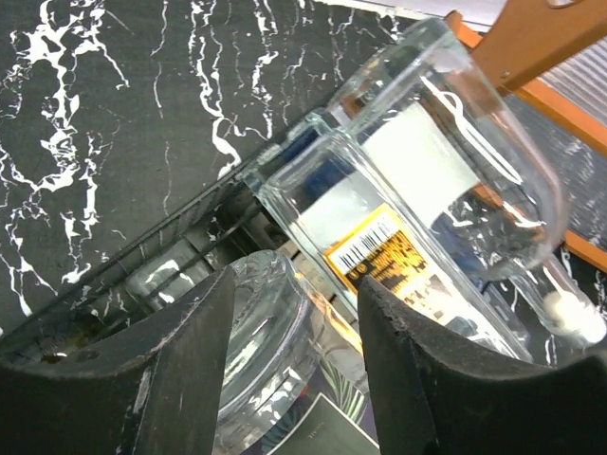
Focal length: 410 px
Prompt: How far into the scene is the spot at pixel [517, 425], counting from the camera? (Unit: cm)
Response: 4.5 cm

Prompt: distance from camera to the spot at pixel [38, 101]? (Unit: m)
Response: 0.332 m

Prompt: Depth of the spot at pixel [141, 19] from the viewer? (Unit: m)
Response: 0.374 m

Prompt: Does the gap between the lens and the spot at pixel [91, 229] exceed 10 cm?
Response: yes

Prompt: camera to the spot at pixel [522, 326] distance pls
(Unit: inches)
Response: 18.3 in

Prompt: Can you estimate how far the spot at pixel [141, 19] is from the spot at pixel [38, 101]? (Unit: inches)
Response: 4.7 in

